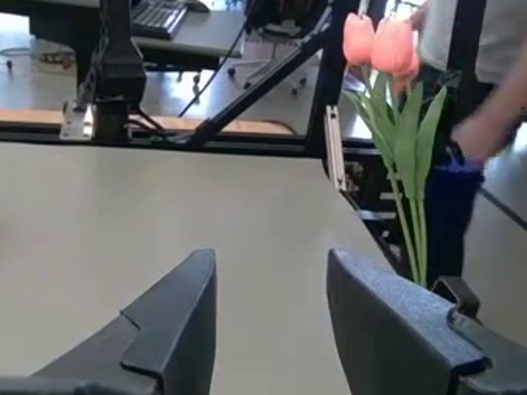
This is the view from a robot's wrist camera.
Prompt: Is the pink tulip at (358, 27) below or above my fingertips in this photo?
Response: above

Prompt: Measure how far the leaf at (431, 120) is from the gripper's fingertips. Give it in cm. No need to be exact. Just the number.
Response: 37

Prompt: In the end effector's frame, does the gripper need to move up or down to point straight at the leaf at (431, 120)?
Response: down

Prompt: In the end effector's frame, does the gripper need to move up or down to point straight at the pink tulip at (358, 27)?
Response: up

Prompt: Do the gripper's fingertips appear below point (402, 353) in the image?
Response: no

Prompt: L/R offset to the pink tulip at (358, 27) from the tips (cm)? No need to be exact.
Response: 11 to the right

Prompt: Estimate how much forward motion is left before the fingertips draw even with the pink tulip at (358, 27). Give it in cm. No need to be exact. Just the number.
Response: 38

